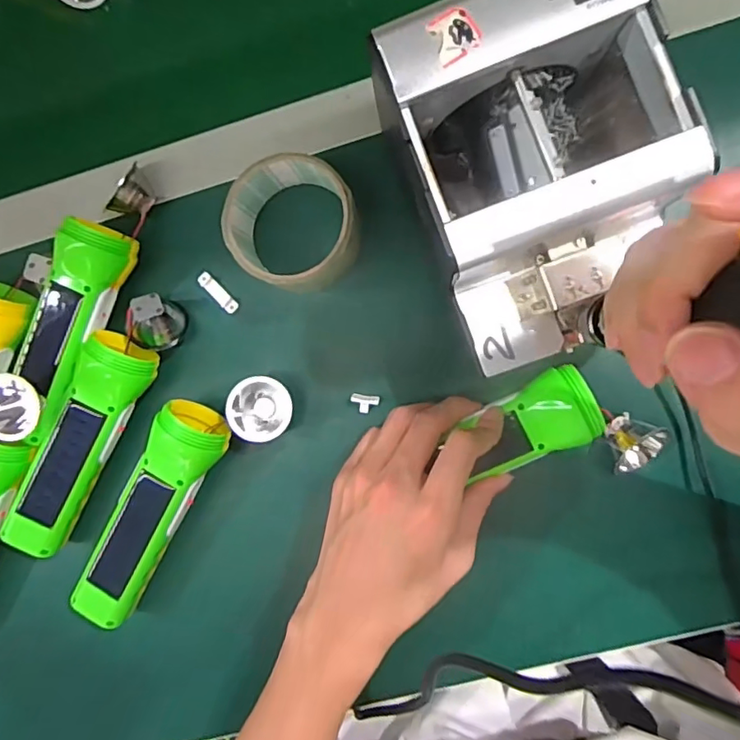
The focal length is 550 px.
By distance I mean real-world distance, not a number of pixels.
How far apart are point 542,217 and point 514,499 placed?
0.727 feet

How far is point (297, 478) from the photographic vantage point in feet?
1.361

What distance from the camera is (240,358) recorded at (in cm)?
41.7

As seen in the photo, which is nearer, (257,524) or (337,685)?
(337,685)

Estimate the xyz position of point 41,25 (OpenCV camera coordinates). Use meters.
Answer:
(-0.312, -0.327, 0.512)

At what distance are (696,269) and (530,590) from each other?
0.303 metres

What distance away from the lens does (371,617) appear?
1.047ft

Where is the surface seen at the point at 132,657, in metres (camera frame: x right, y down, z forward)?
(-0.181, 0.219, 0.431)

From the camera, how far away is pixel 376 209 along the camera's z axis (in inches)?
15.51

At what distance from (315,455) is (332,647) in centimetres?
13.1

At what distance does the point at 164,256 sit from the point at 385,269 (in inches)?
6.75

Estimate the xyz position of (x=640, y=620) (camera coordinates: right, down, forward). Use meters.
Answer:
(0.188, 0.174, 0.394)

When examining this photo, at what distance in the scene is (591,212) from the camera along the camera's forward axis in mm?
250

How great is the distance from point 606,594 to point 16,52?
69.2 centimetres

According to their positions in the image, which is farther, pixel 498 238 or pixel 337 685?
pixel 337 685

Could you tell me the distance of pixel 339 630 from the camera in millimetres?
325

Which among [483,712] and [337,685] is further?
[483,712]

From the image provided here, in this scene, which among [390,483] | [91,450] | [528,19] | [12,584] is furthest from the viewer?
[12,584]

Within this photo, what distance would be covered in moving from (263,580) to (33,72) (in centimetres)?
53.5

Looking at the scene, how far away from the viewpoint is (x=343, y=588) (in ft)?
1.076

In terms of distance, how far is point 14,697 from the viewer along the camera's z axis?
43.9 centimetres

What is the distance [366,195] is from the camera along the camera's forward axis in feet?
1.292

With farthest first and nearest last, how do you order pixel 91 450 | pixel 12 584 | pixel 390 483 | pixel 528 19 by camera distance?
pixel 12 584, pixel 91 450, pixel 390 483, pixel 528 19
